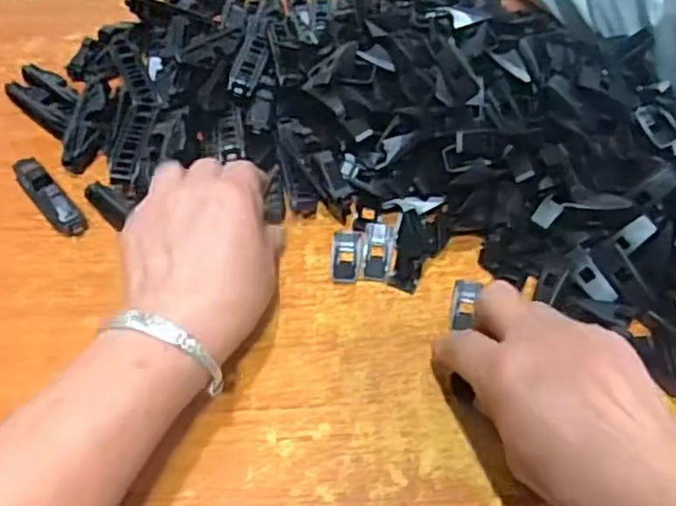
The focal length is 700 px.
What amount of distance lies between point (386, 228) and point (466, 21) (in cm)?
17.1

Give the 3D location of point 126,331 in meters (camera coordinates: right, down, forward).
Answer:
(-0.095, 0.035, 0.319)

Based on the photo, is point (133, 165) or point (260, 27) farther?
point (260, 27)

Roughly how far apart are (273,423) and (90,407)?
0.382ft

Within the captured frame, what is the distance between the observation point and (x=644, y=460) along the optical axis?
271 millimetres

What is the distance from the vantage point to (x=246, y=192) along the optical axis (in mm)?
373

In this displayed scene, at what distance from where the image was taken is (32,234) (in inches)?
18.04

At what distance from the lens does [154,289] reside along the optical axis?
1.134 feet

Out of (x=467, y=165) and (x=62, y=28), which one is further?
(x=62, y=28)

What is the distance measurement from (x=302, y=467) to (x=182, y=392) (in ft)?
0.264

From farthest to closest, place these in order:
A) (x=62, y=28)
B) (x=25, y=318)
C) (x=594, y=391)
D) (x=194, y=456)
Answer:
1. (x=62, y=28)
2. (x=25, y=318)
3. (x=194, y=456)
4. (x=594, y=391)

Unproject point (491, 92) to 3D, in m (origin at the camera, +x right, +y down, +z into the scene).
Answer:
(0.103, -0.108, 0.463)

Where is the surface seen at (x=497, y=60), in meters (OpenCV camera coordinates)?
(0.108, -0.131, 0.467)

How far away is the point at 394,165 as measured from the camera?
1.488ft

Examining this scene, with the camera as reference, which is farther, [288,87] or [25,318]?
[288,87]

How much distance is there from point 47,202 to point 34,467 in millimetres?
238

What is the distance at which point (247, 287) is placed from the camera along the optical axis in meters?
0.354

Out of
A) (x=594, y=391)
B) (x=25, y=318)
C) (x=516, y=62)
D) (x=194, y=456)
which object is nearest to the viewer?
(x=594, y=391)

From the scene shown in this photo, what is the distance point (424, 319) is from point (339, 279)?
60mm

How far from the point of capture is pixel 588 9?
0.532 meters

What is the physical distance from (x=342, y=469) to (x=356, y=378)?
0.053m

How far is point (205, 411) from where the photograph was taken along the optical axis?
38.0cm

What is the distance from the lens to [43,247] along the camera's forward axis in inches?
17.80
